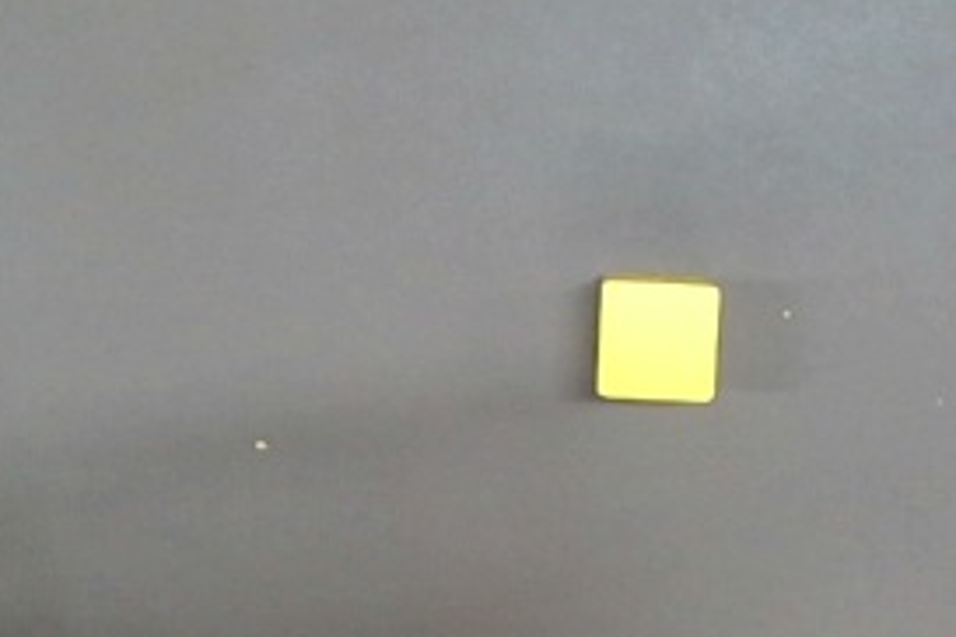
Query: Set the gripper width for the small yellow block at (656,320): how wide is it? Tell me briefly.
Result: Probably around 5.0 cm.
